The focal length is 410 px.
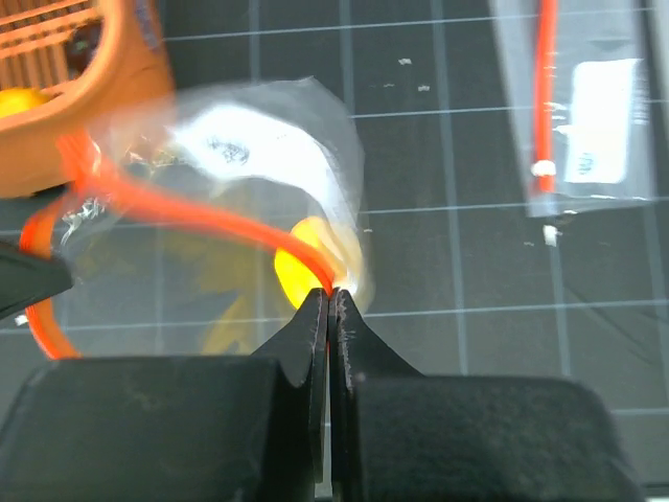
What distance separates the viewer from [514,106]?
446 millimetres

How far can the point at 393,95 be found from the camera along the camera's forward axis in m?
0.452

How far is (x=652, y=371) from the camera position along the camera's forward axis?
0.413 meters

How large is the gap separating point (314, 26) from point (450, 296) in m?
0.337

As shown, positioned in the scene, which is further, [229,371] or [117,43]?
[117,43]

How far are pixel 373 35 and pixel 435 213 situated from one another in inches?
8.49

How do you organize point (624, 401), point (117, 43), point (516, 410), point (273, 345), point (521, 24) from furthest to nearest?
point (521, 24) > point (624, 401) > point (117, 43) > point (273, 345) > point (516, 410)

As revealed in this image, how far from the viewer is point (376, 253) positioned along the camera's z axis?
0.433 metres

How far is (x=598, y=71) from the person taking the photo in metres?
0.443

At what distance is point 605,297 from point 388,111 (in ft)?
0.991

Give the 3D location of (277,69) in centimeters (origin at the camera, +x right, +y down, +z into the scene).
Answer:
(-6.6, -20.4, 45.9)

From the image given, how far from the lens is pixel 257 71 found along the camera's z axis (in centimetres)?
46.0

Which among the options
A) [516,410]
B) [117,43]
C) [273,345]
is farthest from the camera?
[117,43]

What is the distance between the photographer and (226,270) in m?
0.436

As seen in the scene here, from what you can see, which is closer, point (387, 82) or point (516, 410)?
point (516, 410)

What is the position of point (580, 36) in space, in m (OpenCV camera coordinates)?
(0.271, -0.238, 0.449)

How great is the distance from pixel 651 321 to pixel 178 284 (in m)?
0.496

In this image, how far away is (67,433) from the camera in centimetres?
3.6

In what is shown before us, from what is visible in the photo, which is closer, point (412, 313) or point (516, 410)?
point (516, 410)

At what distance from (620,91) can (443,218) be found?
23.8 centimetres

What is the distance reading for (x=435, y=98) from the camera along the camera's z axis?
0.450 m

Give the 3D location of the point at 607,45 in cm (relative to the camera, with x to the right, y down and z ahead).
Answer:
(29.9, -22.6, 44.6)

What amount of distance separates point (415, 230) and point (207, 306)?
23.4cm
